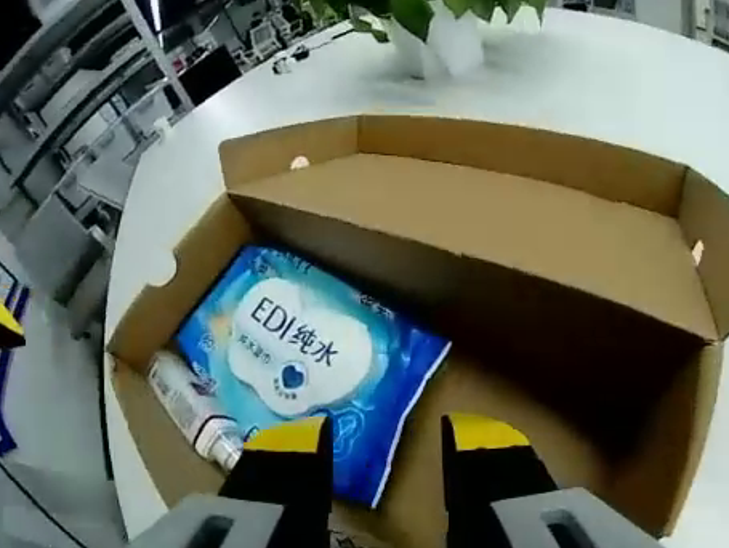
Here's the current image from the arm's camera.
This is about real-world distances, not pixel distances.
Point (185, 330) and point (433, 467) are 19.3 centimeters apart.
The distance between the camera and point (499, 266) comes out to 11.1 centimeters.
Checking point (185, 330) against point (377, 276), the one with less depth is point (377, 276).
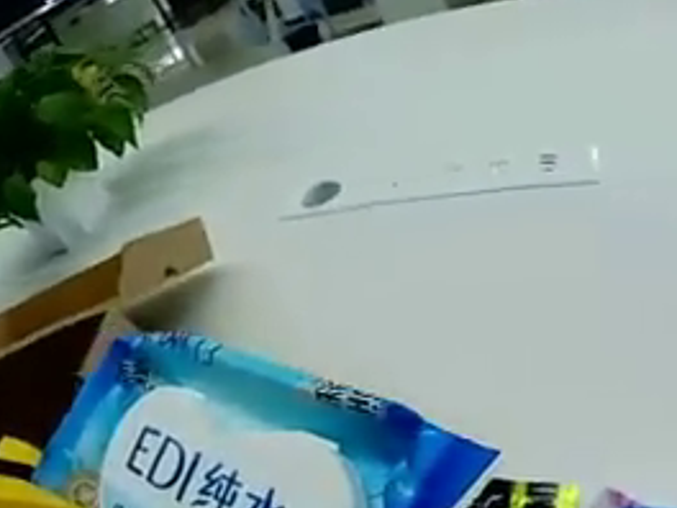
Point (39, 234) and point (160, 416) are 70.4 centimeters apart.
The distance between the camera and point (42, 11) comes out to 543.8 centimeters.
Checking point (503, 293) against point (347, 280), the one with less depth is point (503, 293).
